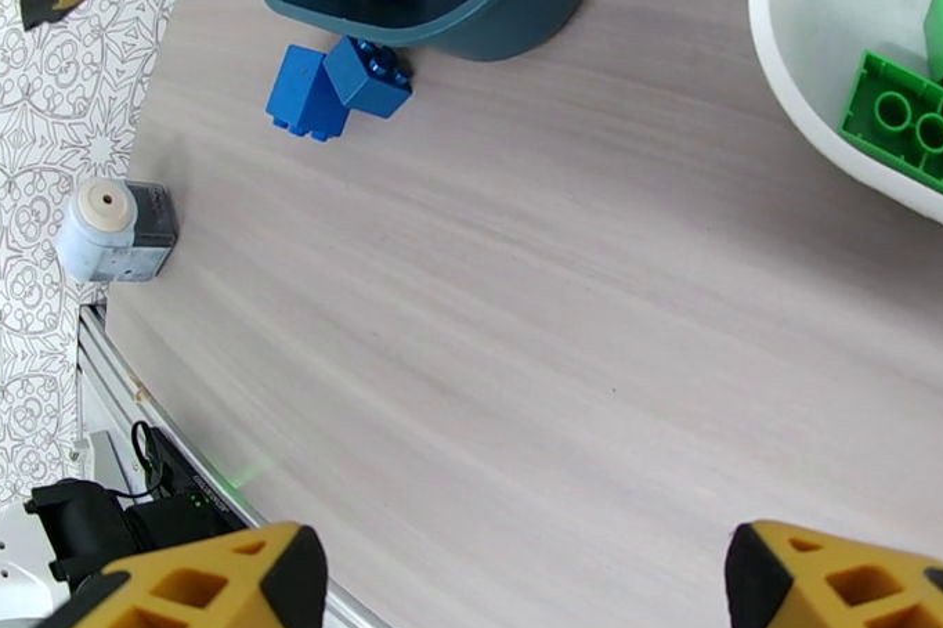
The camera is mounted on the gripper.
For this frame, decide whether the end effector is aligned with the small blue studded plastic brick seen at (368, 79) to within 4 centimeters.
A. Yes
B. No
B
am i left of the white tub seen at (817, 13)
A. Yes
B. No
A
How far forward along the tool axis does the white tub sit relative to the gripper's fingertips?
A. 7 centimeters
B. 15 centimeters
B
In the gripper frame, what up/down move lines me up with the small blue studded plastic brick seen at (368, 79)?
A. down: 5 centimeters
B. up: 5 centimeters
B
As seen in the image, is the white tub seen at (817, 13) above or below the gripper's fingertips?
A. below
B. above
B
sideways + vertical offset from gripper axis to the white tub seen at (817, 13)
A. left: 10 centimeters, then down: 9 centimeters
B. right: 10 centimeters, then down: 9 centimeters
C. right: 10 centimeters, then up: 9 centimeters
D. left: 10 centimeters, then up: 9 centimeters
C
